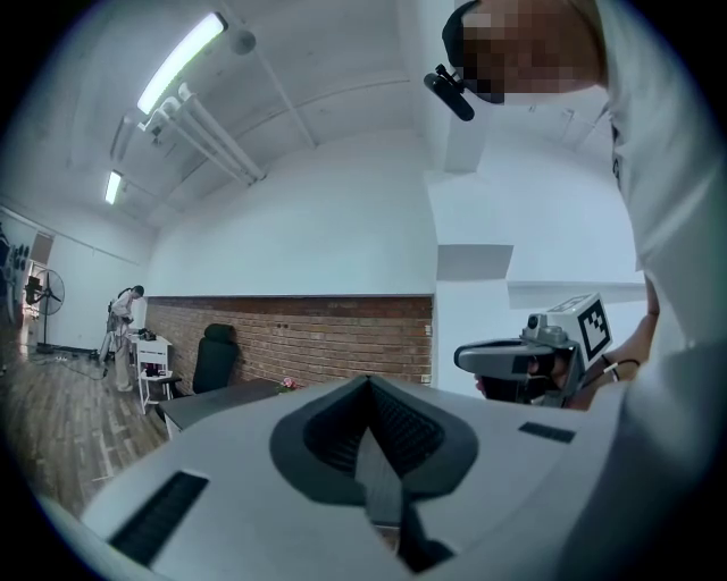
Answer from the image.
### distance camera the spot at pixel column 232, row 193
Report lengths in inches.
about 68 inches

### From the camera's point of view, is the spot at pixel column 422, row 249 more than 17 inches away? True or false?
true

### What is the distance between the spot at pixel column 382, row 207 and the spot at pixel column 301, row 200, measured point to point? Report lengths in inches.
about 29 inches

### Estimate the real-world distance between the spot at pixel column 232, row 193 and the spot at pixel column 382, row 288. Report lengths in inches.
about 92 inches

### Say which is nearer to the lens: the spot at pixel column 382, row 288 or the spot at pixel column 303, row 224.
the spot at pixel column 382, row 288

